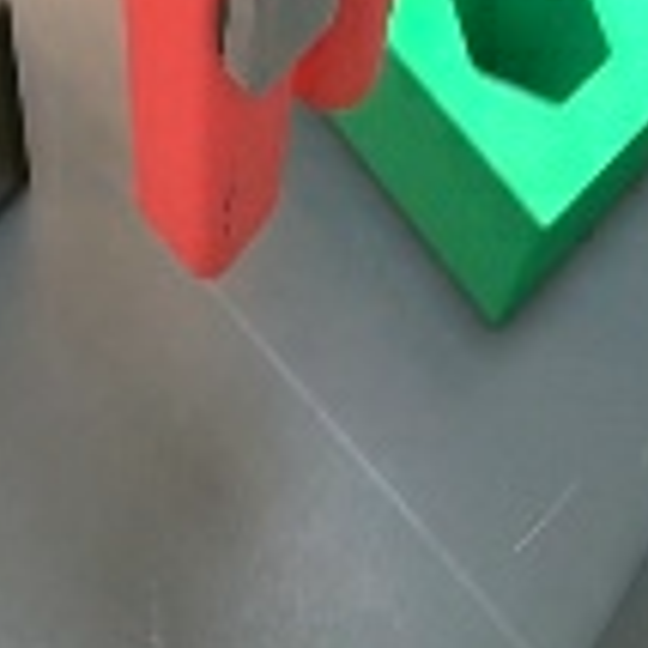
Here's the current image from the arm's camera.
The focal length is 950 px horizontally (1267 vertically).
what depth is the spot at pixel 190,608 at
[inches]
11.4 in, roughly.
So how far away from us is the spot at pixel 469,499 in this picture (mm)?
Around 318 mm.
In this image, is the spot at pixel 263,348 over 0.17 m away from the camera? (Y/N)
Y.
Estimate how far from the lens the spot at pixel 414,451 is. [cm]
I'd say 32.0 cm.
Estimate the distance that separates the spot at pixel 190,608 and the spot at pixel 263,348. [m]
Best guess: 0.069 m.
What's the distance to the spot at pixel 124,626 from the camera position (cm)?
28.4 cm or so.
